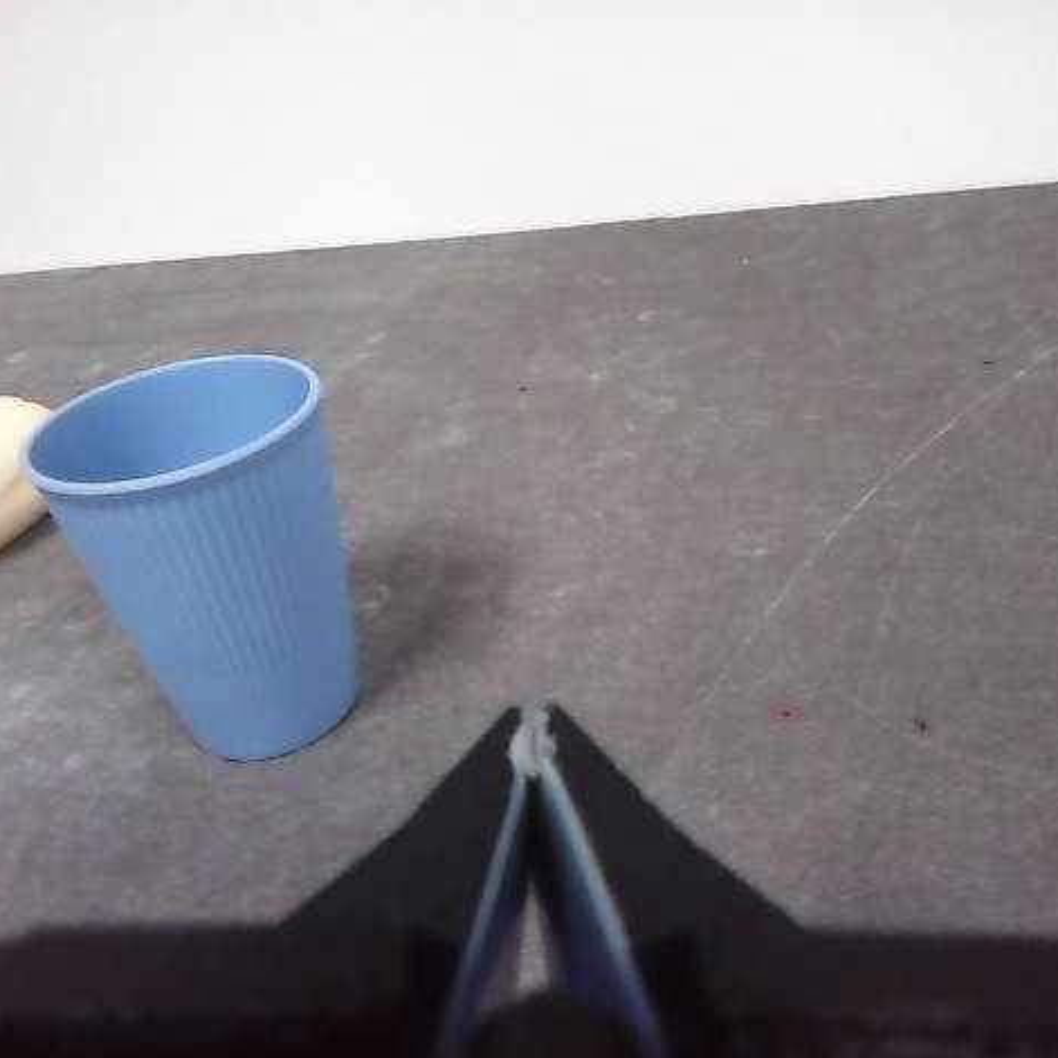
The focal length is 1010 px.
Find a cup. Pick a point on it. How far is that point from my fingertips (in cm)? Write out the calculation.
Where the fingertips would meet: at (533, 731), depth: about 13.4 cm
Cup: at (210, 612), depth: about 27.3 cm
Forward = object depth - fingertip depth = 27.3 - 13.4 = 13.9 cm
Right of the fingertips: about -8.7 cm
Down from the fingertips: about -0.5 cm
Straight-line distance = sqrt(forward^2 + right^2 + down^2) = sqrt(13.9^2 + (-8.7)^2 + (-0.5)^2) = 16.4 cm
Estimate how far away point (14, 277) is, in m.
0.84
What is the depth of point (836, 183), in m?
0.69
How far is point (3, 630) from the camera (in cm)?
39.8
